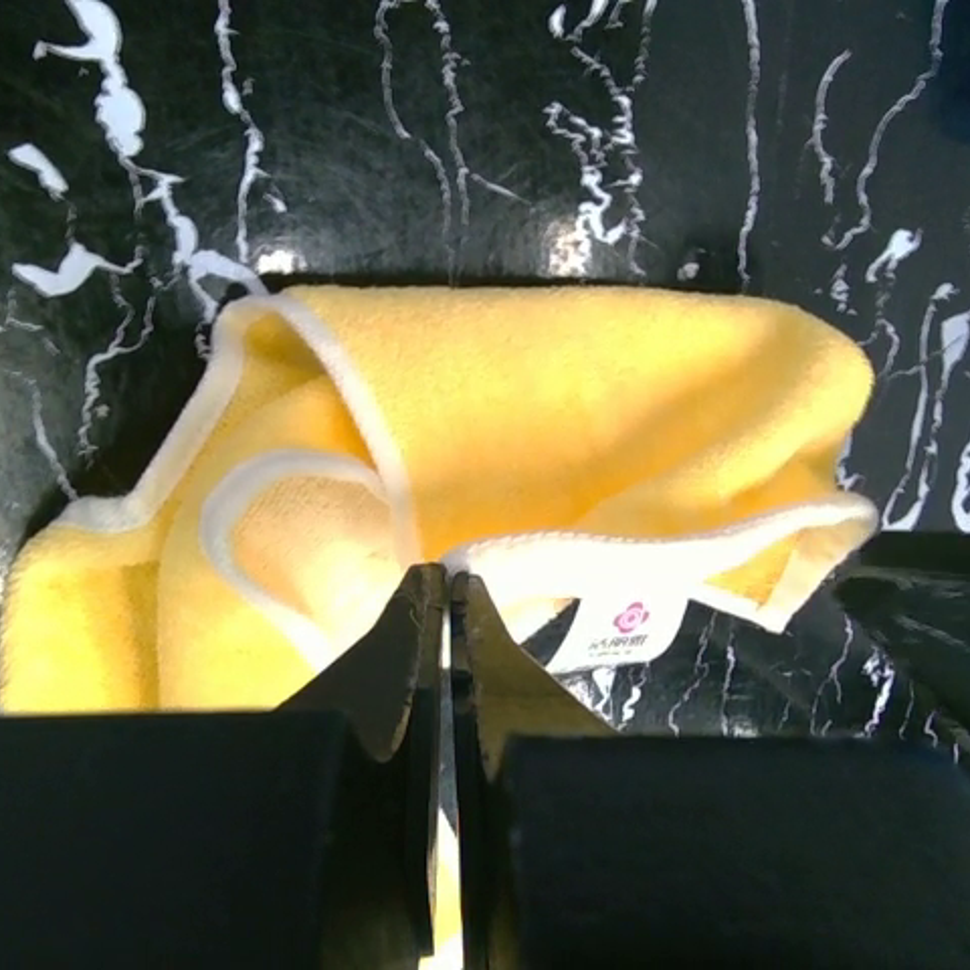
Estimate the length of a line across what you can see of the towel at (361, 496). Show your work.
Physical span: about 19.4 cm
Edge pixels: (73, 502), (837, 487)
Span in the image = sqrt((837 - 73)^2 + (502 - 487)^2) = 764 px
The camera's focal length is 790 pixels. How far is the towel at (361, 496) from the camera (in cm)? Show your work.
Distance = focal length * physical span / span in the image = 790 * 19.4 / 764 = 20.1 cm
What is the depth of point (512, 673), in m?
0.093
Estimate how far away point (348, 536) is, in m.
0.180
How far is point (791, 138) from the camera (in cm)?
22.5
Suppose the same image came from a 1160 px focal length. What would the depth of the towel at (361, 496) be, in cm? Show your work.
Distance = focal length * physical span / span in the image = 1160 * 19.4 / 764 = 29.5 cm
